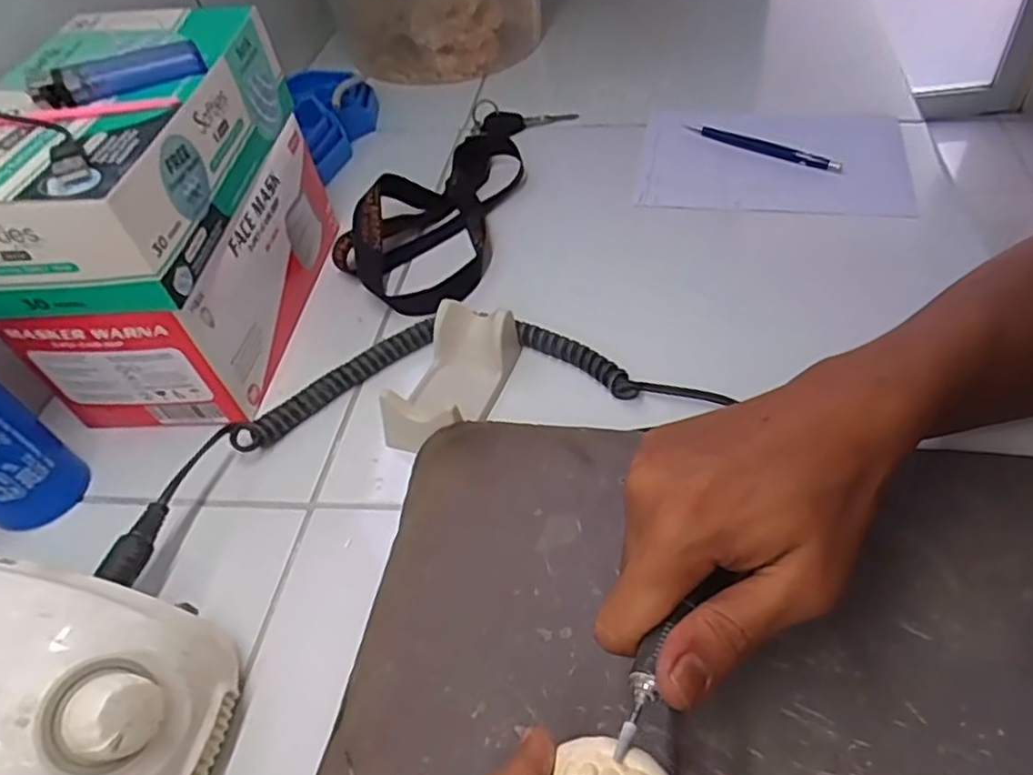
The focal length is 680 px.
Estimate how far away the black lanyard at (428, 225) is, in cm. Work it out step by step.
Edge pixels: (512, 111), (400, 314)
True size parallel to the image plane ≈ 17.2 cm
Apparent size = √((512 − 400)² + (314 − 111)²) = 232 px
Depth = focal length × true size / apparent size = 680 × 17.2 / 232 = 50.4 cm
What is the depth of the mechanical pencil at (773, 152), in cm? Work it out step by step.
Edge pixels: (686, 126), (841, 170)
True size parallel to the image plane ≈ 13.1 cm
Apparent size = √((841 − 686)² + (170 − 126)²) = 161 px
Depth = focal length × true size / apparent size = 680 × 13.1 / 161 = 55.3 cm
